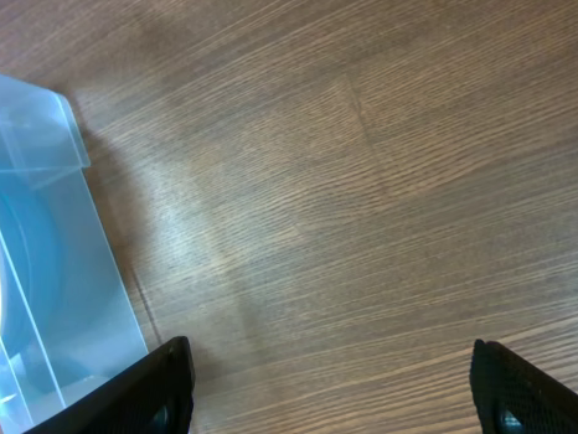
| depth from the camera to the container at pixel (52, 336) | 250 mm |
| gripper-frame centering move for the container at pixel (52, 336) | left 182 mm, down 105 mm |
